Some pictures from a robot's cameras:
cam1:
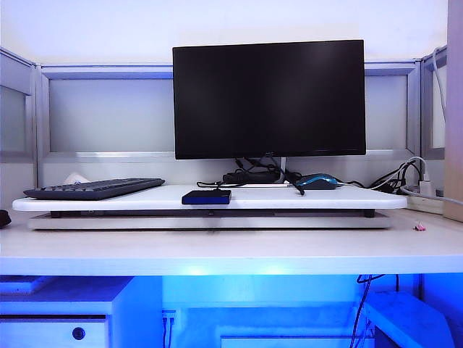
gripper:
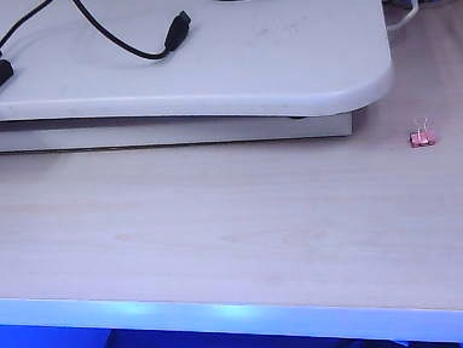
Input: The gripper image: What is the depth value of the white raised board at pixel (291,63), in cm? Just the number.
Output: 41.5
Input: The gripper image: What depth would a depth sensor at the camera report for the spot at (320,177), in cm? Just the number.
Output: 39.2
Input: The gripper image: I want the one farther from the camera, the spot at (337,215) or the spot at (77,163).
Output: spot at (77,163)
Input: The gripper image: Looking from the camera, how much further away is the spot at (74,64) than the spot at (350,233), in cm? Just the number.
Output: 14.3
